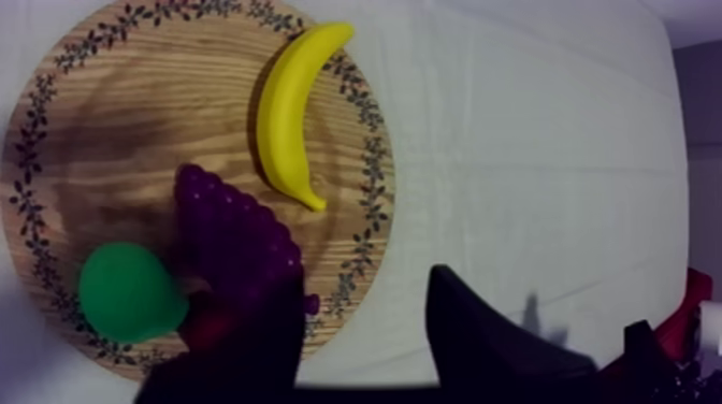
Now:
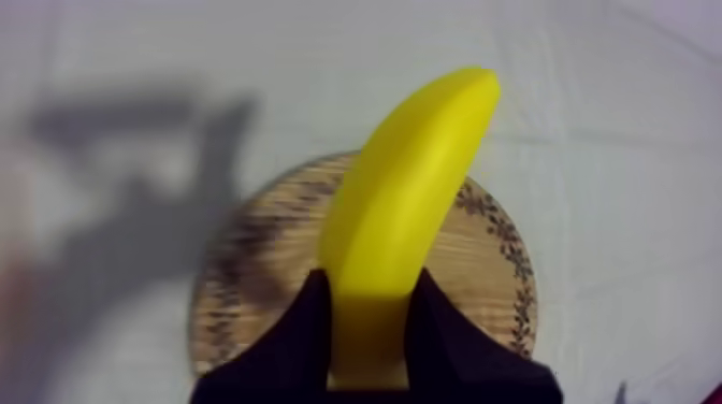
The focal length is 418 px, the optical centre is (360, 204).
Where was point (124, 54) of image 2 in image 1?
out of view
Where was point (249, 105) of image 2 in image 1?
out of view
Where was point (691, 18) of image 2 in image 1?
out of view
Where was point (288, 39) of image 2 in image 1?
out of view
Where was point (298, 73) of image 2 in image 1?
out of view
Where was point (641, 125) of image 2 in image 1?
[528, 22]
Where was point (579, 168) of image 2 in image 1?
[443, 40]
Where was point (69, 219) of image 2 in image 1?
out of view
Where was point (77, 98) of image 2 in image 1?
out of view
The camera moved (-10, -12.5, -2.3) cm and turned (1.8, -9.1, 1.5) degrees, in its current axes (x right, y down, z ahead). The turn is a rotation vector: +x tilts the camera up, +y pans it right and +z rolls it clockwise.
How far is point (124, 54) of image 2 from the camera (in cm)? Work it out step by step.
Match in image 1: out of view, so can't triangulate
Depth ≈ 28.0 cm
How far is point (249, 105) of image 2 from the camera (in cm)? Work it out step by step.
Match in image 1: out of view, so can't triangulate
Depth ≈ 31.6 cm
